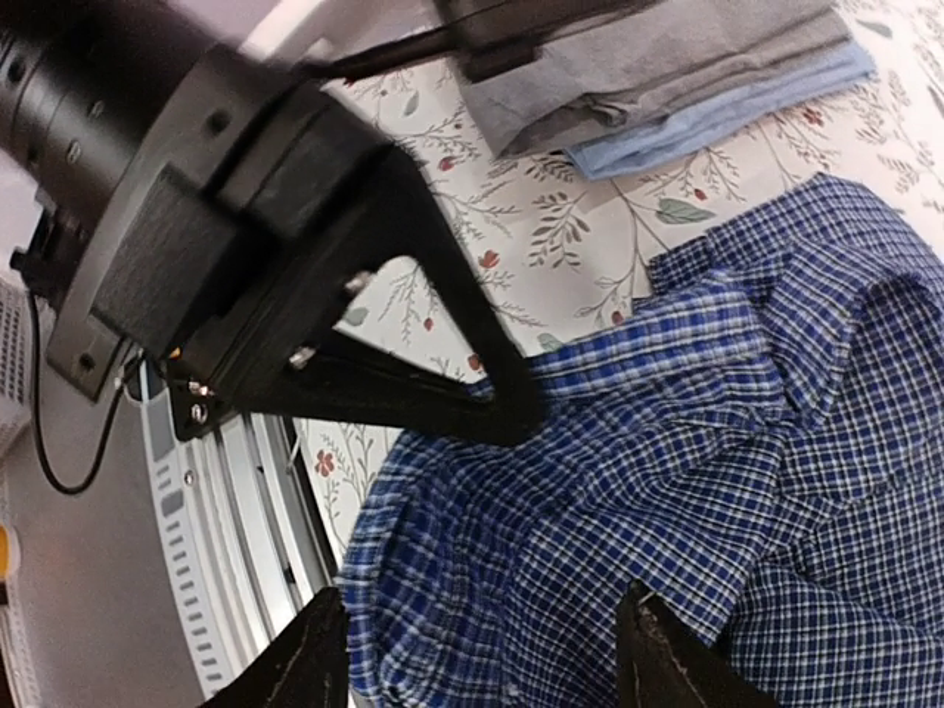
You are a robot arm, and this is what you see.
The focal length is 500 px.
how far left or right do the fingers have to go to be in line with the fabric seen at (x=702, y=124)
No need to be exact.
Right: 12 centimeters

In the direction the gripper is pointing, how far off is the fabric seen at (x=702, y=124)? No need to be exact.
About 20 centimeters

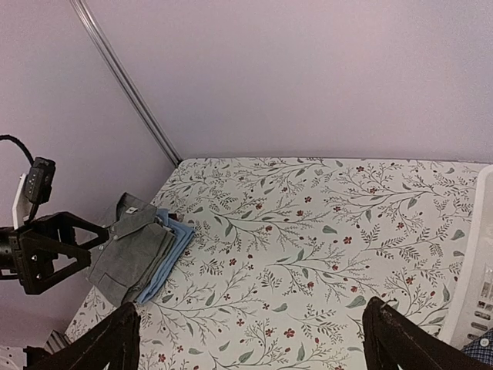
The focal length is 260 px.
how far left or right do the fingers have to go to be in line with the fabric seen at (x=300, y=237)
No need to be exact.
Right: 11 centimeters

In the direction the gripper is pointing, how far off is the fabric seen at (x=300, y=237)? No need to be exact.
About 35 centimeters

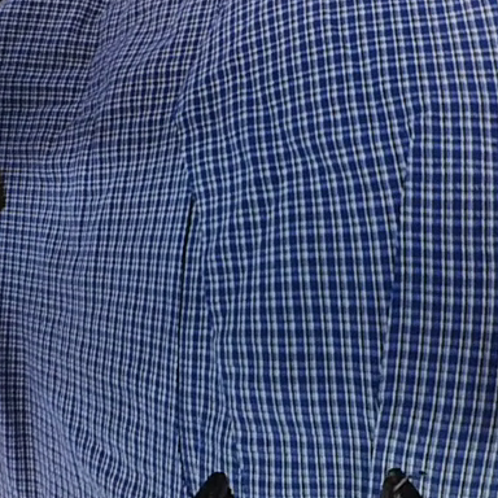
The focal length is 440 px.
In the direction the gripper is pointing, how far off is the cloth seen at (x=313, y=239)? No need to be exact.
About 10 centimeters

